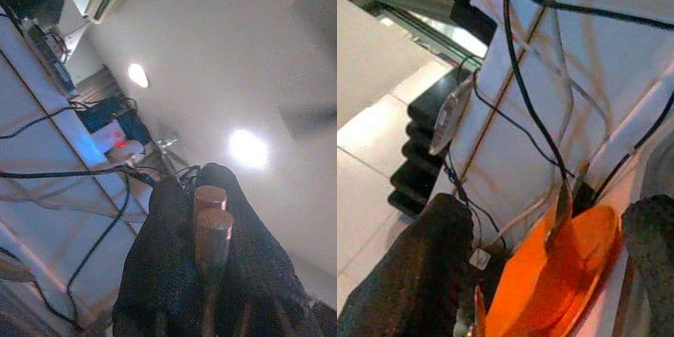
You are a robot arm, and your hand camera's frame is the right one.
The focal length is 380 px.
The distance of the spot at (361, 242) from the orange plate near (554, 282) is about 25.3 inches.
Looking at the spot at (535, 215) and the spot at (558, 222), the camera sits closer to the spot at (558, 222).
The camera sees the spot at (457, 96) at a depth of 19.9 inches.
From where the picture was taken, the orange plate near (554, 282) is about 14.1 inches away.
The spot at (628, 287) sits 11.7 inches from the camera.
